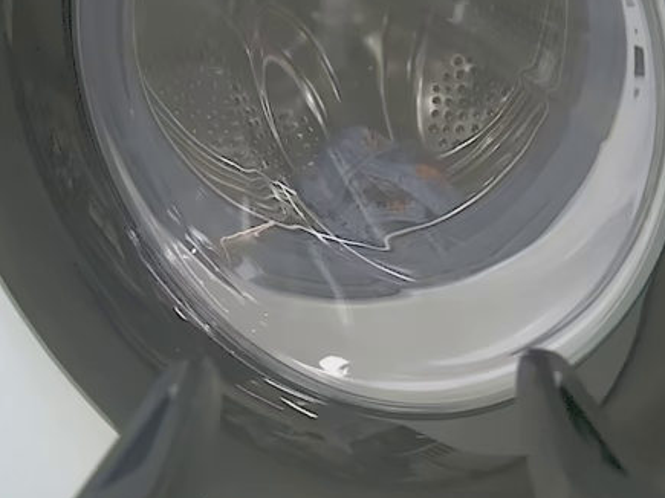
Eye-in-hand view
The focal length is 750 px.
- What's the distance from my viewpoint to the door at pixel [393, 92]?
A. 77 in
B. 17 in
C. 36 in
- B. 17 in
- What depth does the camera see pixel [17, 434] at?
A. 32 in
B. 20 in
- B. 20 in
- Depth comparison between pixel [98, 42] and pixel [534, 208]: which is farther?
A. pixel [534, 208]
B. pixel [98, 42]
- A. pixel [534, 208]
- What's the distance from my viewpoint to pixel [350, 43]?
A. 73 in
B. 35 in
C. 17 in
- C. 17 in
